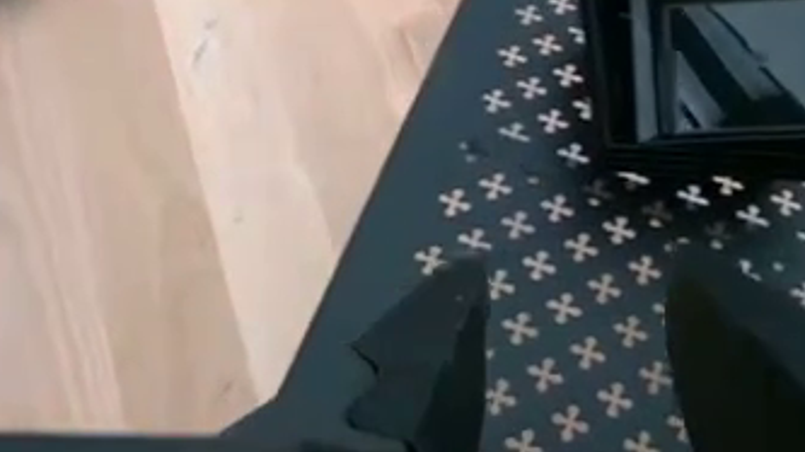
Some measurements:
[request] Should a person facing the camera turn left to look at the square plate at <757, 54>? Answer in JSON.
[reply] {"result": "yes"}
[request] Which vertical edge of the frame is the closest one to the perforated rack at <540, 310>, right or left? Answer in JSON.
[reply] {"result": "right"}
